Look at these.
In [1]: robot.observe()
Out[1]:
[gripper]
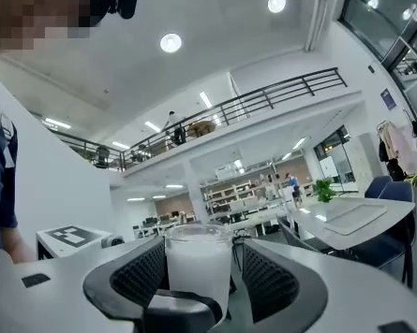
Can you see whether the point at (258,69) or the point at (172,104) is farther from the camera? the point at (172,104)
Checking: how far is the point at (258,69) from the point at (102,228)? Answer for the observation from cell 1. roughly 18.4 feet
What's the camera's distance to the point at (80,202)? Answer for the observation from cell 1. roughly 5.0 feet
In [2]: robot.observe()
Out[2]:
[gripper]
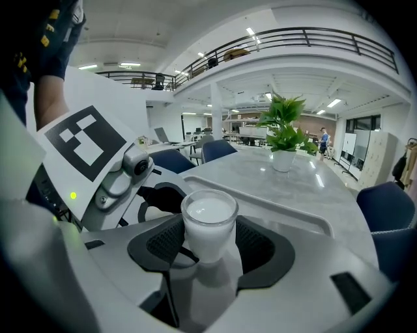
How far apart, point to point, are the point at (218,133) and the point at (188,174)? roughly 9.4 feet
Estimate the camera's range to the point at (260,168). roughly 1.4 feet
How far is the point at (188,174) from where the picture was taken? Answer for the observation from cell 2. roughly 1.4 feet
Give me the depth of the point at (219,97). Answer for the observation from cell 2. roughly 8.6 feet
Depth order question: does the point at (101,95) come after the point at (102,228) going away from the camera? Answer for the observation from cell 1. yes
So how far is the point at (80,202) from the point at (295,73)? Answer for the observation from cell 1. roughly 19.3 feet
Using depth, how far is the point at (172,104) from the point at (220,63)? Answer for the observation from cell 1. roughly 9.1 feet
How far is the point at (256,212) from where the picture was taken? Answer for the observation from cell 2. roughly 0.6 feet
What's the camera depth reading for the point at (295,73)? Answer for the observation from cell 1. roughly 11.4 feet
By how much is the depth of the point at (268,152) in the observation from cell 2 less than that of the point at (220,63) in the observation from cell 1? 10.6 feet
